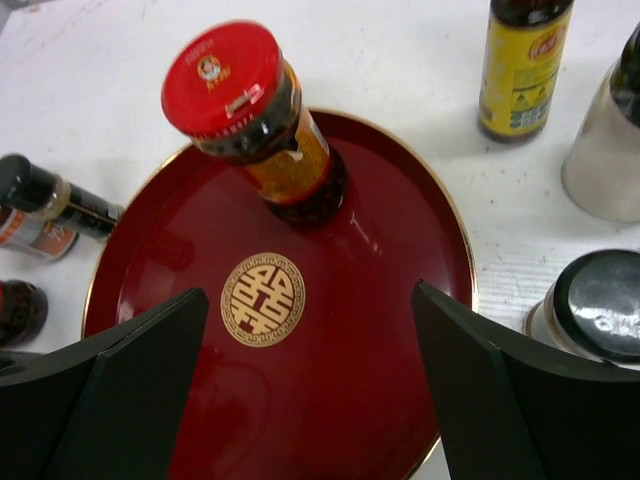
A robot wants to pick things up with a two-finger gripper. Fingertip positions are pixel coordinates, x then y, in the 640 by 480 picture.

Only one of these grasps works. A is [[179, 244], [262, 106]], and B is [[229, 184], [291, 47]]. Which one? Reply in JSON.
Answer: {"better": "B", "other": "finger_hits_object"}

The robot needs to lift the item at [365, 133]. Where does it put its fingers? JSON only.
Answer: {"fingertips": [[235, 176], [293, 55]]}

